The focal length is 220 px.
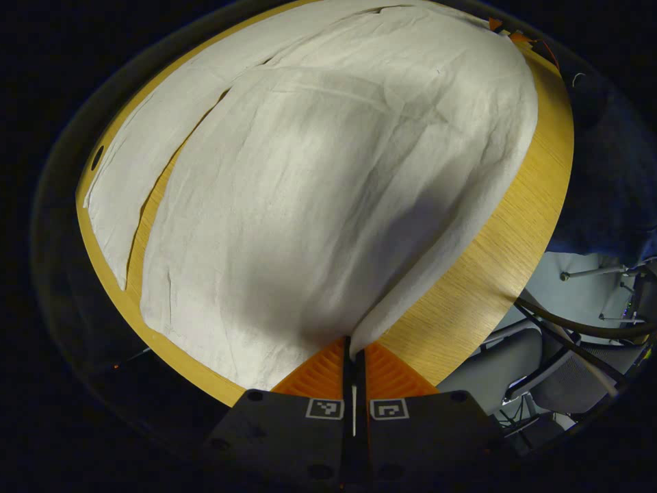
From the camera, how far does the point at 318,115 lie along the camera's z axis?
112 mm

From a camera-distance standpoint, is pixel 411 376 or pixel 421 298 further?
pixel 421 298

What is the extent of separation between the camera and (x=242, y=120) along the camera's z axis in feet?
0.39

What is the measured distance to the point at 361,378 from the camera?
0.09 metres

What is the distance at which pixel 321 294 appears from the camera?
12.7 centimetres

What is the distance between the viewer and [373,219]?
11.7 cm

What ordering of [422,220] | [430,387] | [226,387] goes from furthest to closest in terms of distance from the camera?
[226,387], [422,220], [430,387]

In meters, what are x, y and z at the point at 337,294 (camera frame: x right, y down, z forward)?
(0.005, 0.032, 0.126)

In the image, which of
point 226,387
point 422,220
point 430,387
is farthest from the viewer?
point 226,387

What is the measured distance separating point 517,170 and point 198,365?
326mm

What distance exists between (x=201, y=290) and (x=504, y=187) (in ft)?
0.72

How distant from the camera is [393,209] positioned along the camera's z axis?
11.5 centimetres

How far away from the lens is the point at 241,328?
13.9cm

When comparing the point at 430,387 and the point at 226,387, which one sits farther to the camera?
the point at 226,387

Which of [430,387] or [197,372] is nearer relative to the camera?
[430,387]

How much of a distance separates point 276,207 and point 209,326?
11.6cm

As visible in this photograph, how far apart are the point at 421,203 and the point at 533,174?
95 mm

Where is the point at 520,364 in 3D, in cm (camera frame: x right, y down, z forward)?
(51.0, 37.3, 33.4)

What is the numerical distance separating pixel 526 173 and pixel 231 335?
0.818ft

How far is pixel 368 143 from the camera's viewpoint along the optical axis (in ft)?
0.36

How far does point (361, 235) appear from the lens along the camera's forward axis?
4.70 inches

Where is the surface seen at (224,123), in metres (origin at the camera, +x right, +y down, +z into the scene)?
(-0.078, -0.098, 0.120)

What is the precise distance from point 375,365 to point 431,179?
4.82 inches
